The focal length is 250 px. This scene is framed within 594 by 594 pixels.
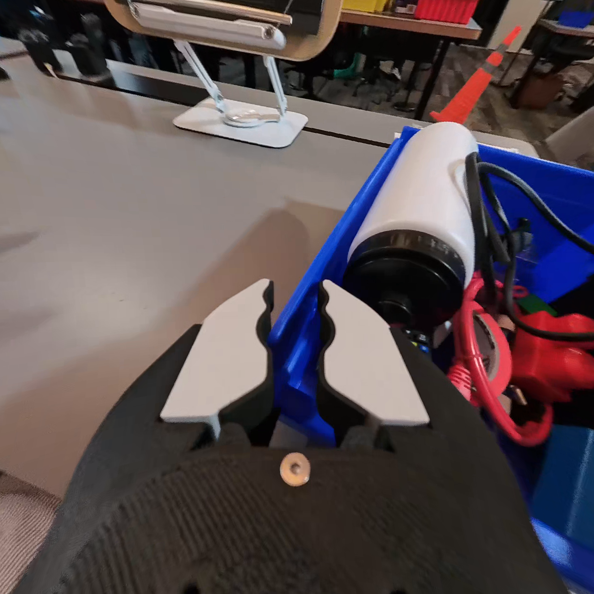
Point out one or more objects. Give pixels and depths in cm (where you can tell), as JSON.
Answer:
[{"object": "white bottle", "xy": [421, 196], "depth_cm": 14.9}, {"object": "black cap", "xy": [405, 282], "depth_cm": 13.2}, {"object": "black cable", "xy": [475, 205]}, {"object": "orange cone", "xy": [472, 83], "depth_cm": 218.1}, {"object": "red cable", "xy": [482, 379]}]

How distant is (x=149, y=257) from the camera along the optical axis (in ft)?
0.874

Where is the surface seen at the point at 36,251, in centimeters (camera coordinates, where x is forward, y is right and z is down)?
(26.0, -27.2, -4.7)

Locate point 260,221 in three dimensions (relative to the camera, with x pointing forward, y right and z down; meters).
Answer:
(0.313, -0.046, -0.094)

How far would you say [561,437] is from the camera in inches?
6.37

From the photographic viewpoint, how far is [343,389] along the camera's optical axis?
7.2 cm

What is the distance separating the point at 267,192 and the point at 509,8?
21.724 ft

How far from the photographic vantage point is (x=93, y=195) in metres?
0.321

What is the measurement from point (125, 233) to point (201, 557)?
12.78 inches

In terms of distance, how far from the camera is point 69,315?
220 mm

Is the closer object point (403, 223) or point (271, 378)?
point (271, 378)

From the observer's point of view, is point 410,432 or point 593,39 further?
point 593,39

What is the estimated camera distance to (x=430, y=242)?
129 mm

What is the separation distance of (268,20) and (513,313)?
0.427m

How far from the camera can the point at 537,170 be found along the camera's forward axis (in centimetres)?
23.8

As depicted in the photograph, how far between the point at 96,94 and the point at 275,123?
38.8 cm

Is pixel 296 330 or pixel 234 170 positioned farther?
pixel 234 170

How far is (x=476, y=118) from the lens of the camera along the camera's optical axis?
270.8 cm
